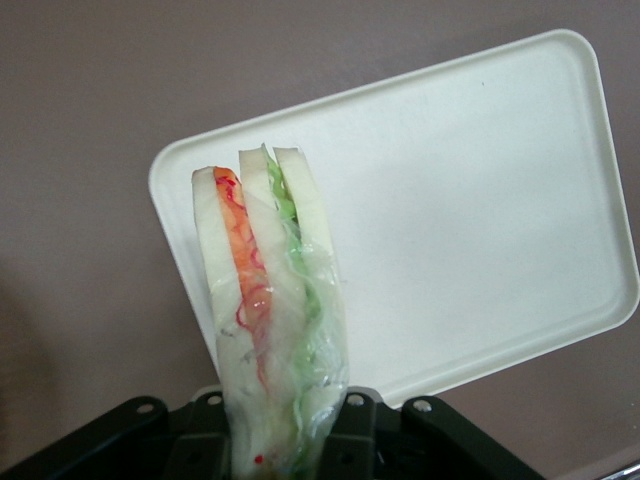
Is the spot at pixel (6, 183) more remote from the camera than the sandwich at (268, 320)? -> yes
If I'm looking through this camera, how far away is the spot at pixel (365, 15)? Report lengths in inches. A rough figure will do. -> 12 inches
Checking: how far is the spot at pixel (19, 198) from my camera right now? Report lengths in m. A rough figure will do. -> 0.29 metres
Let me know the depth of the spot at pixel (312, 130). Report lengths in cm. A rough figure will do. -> 31 centimetres
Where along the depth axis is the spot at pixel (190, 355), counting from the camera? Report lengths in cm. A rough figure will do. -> 32 centimetres
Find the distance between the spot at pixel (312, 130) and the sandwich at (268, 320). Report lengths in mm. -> 228 millimetres
